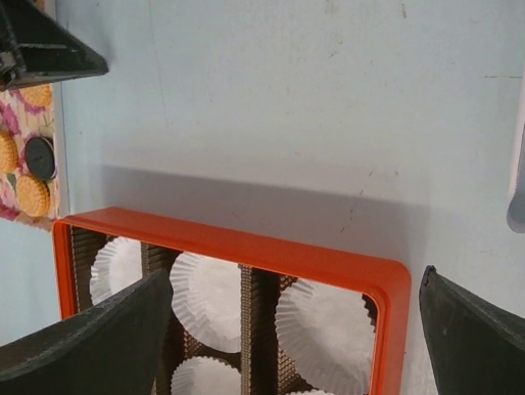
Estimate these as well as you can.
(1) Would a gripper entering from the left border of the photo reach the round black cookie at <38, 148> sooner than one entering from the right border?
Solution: yes
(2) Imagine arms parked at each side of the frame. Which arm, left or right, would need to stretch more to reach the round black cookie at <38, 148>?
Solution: right
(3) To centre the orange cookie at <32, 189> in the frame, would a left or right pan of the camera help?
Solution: left
